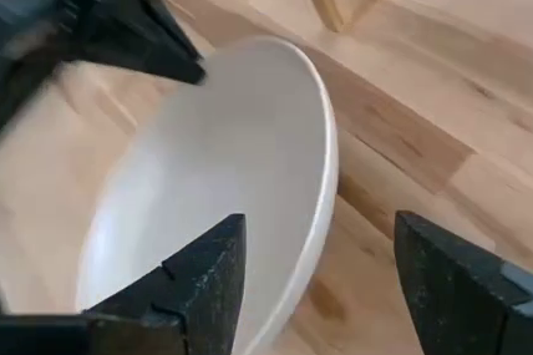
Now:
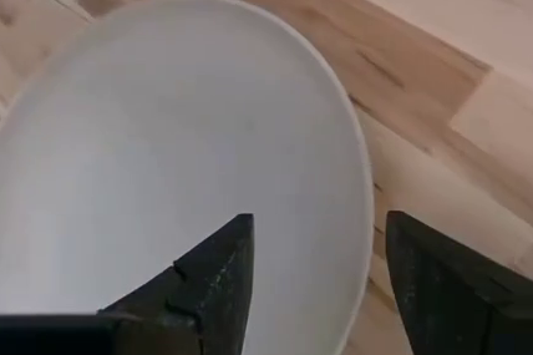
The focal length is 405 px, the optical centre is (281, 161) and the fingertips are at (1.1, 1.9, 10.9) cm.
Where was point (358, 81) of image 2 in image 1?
[395, 152]
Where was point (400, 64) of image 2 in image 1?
[421, 144]
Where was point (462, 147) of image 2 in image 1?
[455, 195]
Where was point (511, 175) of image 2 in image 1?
[482, 212]
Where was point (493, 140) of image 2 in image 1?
[474, 192]
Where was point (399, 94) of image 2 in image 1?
[419, 161]
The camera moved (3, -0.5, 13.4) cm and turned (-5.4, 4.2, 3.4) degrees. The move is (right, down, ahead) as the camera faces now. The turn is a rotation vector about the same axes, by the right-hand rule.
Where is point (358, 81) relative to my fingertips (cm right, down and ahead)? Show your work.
Same point in image 1: (395, 152)
Lens distortion: small
With the camera's turn undone = (395, 152) rotated by (5.4, -4.2, -3.4) degrees = (362, 108)
Parallax in y = 108 - 81 = 27 px
Pixels from centre = 108 - 161 = -53 px
Depth = (focal length * move down - pixels from centre * move ahead) / parallax = (405 * (-0.5) - (-53) * 13.4) / 27 = (-202.5 - (-710.2)) / 27 = 507.7 / 27 = 18.8 cm
Right of the camera = (x - centre x) * depth / focal length = (358 - 281) * 18.8 / 405 = 3.6 cm
Down from the camera = (y - centre y) * depth / focal length = (81 - 161) * 18.8 / 405 = -3.7 cm
From the fingertips = (right, down, depth) - fingertips = (3.6, -3.7, 18.8) - (1.1, 1.9, 10.9) = (2.5, -5.6, 7.9) cm
Between the fingers? no
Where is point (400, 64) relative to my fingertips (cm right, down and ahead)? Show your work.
Same point in image 1: (421, 144)
Lens distortion: small
With the camera's turn undone = (421, 144) rotated by (5.4, -4.2, -3.4) degrees = (387, 99)
Parallax in y = 99 - 64 = 35 px
Pixels from centre = 99 - 161 = -62 px
Depth = (focal length * move down - pixels from centre * move ahead) / parallax = (405 * (-0.5) - (-62) * 13.4) / 35 = (-202.5 - (-830.8)) / 35 = 628.3 / 35 = 18.0 cm
Right of the camera = (x - centre x) * depth / focal length = (400 - 281) * 18.0 / 405 = 5.3 cm
Down from the camera = (y - centre y) * depth / focal length = (64 - 161) * 18.0 / 405 = -4.3 cm
From the fingertips = (right, down, depth) - fingertips = (5.3, -4.3, 18.0) - (1.1, 1.9, 10.9) = (4.2, -6.2, 7.1) cm
Between the fingers? no
